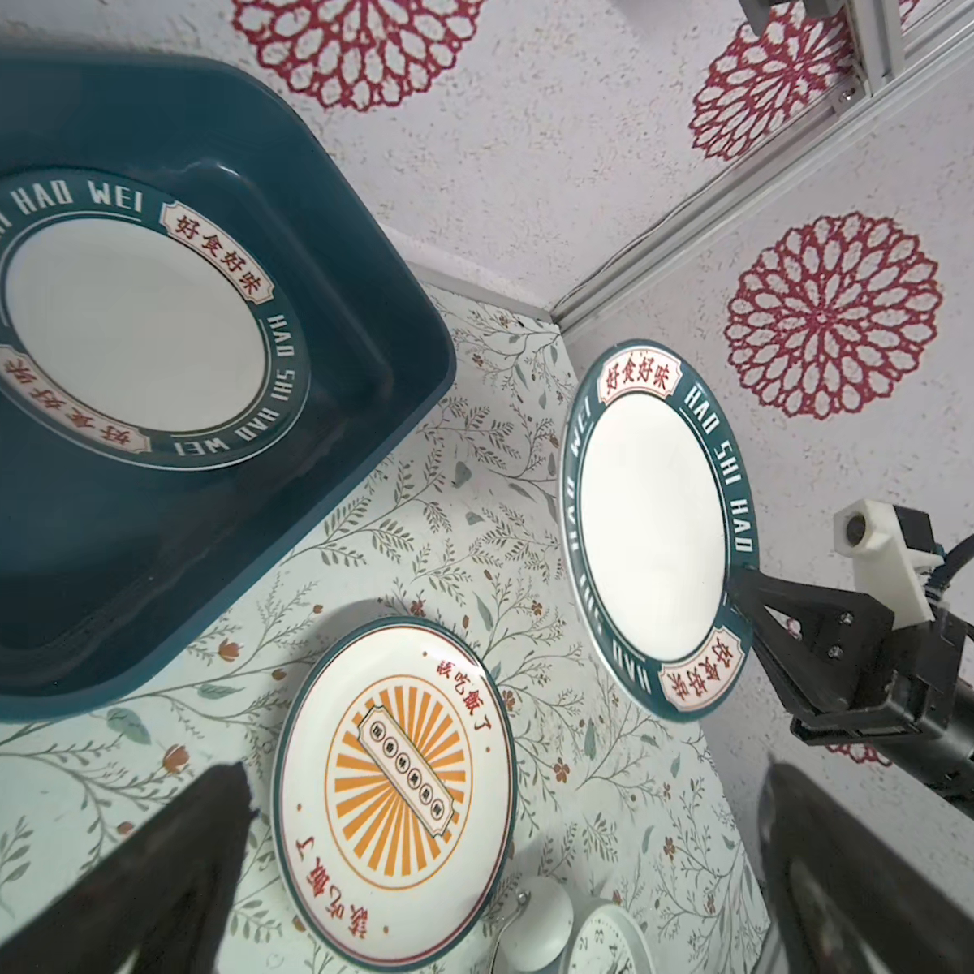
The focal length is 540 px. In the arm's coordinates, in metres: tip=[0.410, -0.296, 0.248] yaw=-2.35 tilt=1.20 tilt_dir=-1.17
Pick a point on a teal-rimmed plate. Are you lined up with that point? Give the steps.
Teal-rimmed plate: at (394, 779)
Going straight down, the gripper lands at: (109, 840)
Gap right in the image ≈ 0.144 m
Gap up in the image ≈ 0.032 m
Image right, in the arm's axes = (cos(yaw), sin(yaw)) = (cos(-2.35), sin(-2.35)) = (-0.703, -0.711)
Image up, in the arm's axes = (-sin(yaw), cos(yaw)) = (0.711, -0.703)
Move = gap right · image right + gap up · image up = 0.144 · (-0.703, -0.711) + 0.032 · (0.711, -0.703) = (-0.078, -0.125) m
Target = tip + move = (0.410, -0.296) + (-0.078, -0.125) = (0.332, -0.421) m
Distance to move = √((-0.078)² + (-0.125)²) = 0.147 m
Lined up (within 0.02 m)? 0.147 ≥ 0.02, so no
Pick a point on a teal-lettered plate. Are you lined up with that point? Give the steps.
Teal-lettered plate: at (653, 478)
Going straight down, the gripper lands at: (109, 840)
Gap right in the image ≈ 0.159 m
Gap up in the image ≈ 0.154 m
Image right, in the arm's axes = (cos(yaw), sin(yaw)) = (cos(-2.35), sin(-2.35)) = (-0.703, -0.711)
Image up, in the arm's axes = (-sin(yaw), cos(yaw)) = (0.711, -0.703)
Move = gap right · image right + gap up · image up = 0.159 · (-0.703, -0.711) + 0.154 · (0.711, -0.703) = (-0.002, -0.221) m
Target = tip + move = (0.410, -0.296) + (-0.002, -0.221) = (0.408, -0.517) m
Distance to move = √((-0.002)² + (-0.221)²) = 0.221 m
Lined up (within 0.02 m)? 0.221 ≥ 0.02, so no
